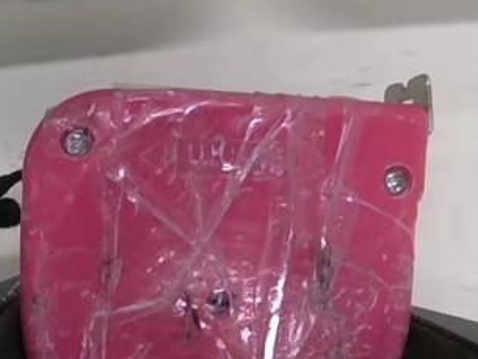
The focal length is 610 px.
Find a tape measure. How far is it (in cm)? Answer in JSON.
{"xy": [218, 281], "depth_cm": 8.5}
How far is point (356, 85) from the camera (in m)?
0.12
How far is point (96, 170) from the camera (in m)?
0.09
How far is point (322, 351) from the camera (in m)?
0.09
